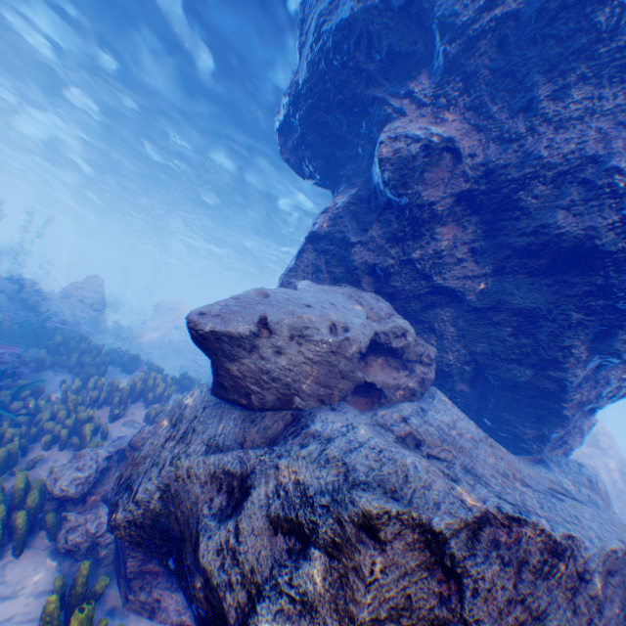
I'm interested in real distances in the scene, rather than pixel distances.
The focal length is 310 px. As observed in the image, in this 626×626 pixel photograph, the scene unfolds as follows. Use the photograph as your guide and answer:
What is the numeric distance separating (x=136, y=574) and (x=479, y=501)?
426 centimetres

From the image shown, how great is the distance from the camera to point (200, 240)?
34031 millimetres

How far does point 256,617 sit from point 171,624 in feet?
10.1

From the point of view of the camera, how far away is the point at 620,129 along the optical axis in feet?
14.3

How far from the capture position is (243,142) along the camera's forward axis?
584 inches

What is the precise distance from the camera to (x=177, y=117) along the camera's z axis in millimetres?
14664

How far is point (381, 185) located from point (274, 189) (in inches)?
556

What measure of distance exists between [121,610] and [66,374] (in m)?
7.02

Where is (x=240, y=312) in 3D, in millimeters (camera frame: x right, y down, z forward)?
(-959, -6, 4117)

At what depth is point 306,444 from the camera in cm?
313

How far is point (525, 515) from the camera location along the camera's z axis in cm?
269

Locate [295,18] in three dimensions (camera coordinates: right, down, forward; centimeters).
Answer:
(-47, -816, 866)

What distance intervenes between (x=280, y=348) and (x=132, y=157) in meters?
22.2

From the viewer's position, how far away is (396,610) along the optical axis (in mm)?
2107

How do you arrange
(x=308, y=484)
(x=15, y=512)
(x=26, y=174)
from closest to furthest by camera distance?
1. (x=308, y=484)
2. (x=15, y=512)
3. (x=26, y=174)

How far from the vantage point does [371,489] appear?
251 cm

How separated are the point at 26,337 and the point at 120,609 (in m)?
8.63

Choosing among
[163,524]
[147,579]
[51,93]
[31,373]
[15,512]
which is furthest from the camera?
[51,93]

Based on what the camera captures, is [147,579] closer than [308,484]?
No

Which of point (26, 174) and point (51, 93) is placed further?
point (26, 174)

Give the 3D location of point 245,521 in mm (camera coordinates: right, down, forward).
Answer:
(-549, 1688, 2529)

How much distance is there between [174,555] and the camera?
3.02 meters

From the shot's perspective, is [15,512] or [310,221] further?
[310,221]
